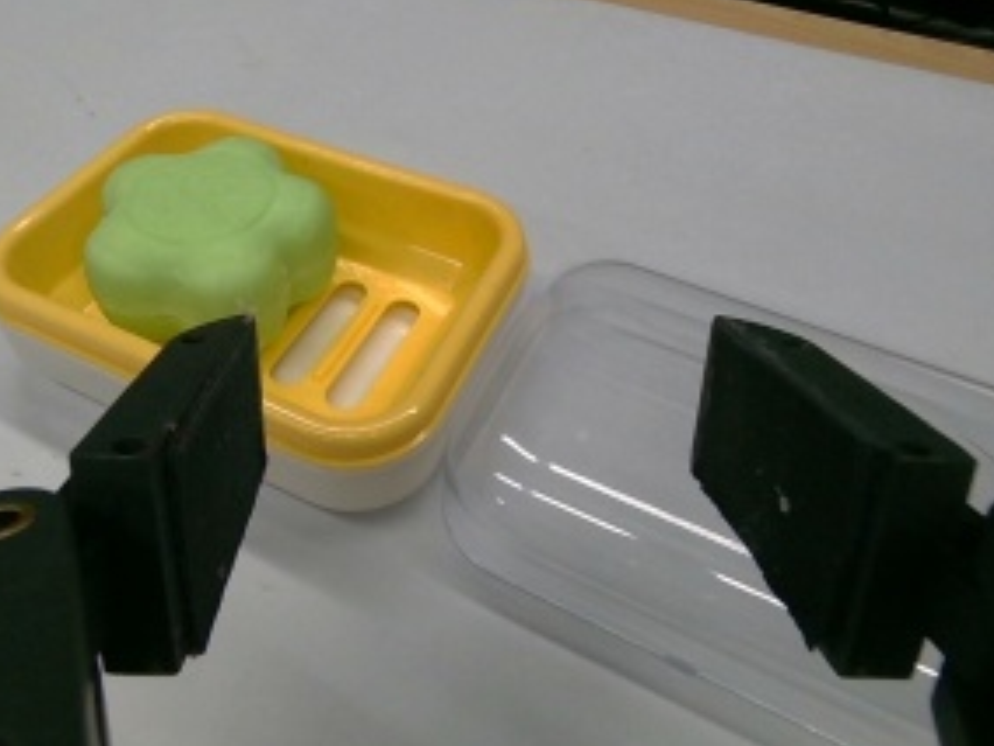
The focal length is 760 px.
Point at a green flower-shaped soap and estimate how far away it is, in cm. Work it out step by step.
Pixel: (211, 246)
Edges: (93, 236), (334, 244)
Size in pixels = √((334 − 93)² + (244 − 236)²) = 241 px
Real size ≈ 6.0 cm
Depth = focal length × real size / size in pixels = 760 × 6.0 / 241 = 18.9 cm
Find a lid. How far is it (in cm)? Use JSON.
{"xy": [582, 520], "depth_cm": 18.5}
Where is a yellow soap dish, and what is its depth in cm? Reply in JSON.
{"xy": [369, 365], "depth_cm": 21.0}
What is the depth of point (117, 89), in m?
0.314
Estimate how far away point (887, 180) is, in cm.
27.1
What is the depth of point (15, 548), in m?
0.063
